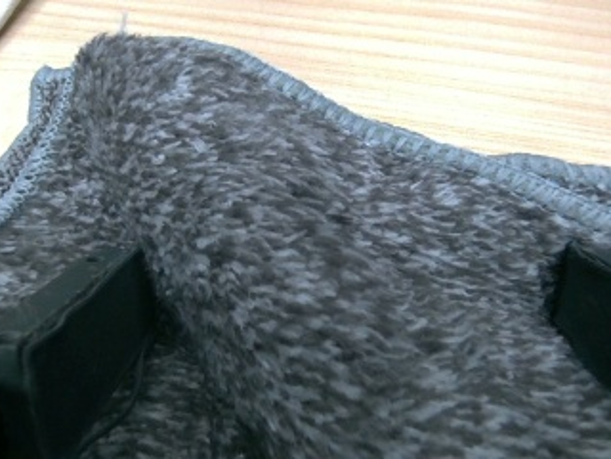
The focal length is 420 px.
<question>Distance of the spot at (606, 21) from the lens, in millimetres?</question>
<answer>158 millimetres</answer>
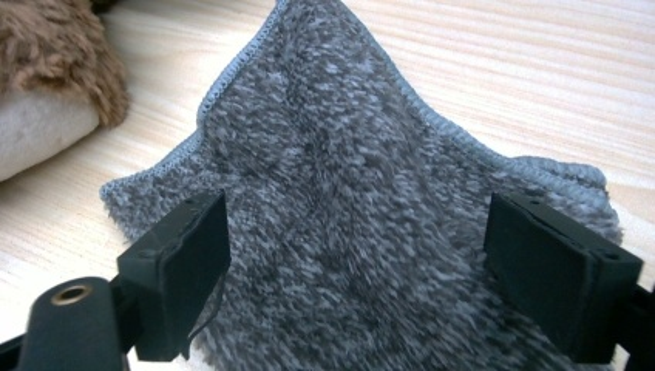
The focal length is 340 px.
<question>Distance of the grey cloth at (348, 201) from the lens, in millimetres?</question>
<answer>102 millimetres</answer>
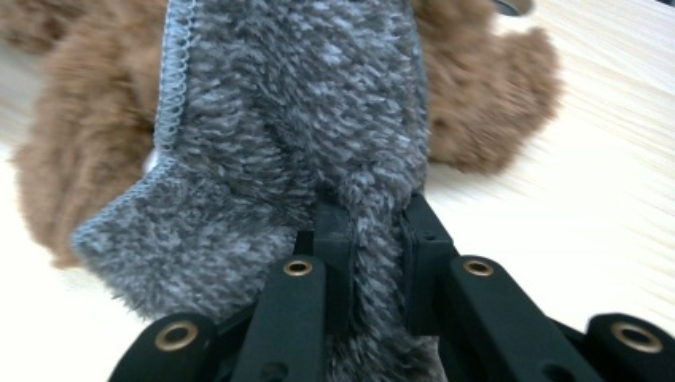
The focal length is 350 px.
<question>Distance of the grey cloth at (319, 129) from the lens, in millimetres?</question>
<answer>90 millimetres</answer>
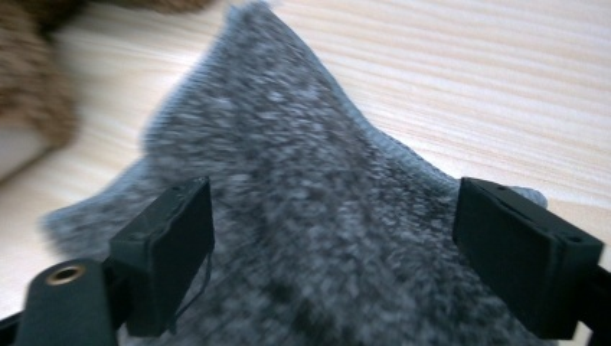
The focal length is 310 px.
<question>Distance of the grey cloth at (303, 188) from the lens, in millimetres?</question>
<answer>110 millimetres</answer>
